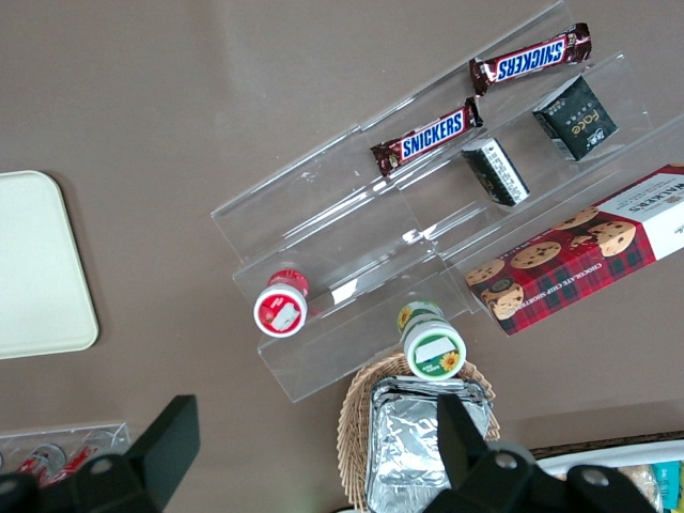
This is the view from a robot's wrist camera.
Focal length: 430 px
point [592, 297] range from camera (centimeters):
59.4
point [506, 415] camera range (centimeters):
64.2
camera range to point [96, 231] (centimeters):
56.5
point [608, 229] z distance from camera (centimeters):
38.3
depth to point [235, 305] (centimeters):
59.3
point [235, 212] depth estimate (centimeters):
55.7
